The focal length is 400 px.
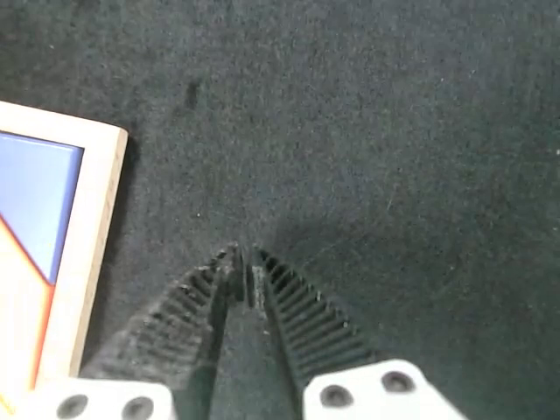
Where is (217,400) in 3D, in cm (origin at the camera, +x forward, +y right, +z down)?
(14.4, -2.1, 7.1)

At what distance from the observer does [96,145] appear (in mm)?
138

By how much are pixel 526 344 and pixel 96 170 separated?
16.6cm

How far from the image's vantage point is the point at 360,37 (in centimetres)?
14.6

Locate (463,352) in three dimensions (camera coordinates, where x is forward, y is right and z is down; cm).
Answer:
(14.5, 6.8, 5.4)

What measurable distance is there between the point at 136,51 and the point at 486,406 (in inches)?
7.12

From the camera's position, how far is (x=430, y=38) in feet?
0.478

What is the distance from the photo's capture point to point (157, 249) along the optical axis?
14.4 centimetres

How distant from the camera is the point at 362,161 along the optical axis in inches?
5.71

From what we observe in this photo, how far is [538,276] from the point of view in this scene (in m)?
0.145

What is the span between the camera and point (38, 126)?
0.137m

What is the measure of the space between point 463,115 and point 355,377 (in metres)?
0.109

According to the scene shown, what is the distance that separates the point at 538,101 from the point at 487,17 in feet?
0.118

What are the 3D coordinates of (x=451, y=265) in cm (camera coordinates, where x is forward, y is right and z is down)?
(14.5, 6.4, 2.2)

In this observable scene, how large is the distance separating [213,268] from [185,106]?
2.49 inches

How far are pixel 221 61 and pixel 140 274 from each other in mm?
83

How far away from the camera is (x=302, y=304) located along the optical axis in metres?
0.103

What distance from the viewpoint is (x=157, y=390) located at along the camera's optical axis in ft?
0.241
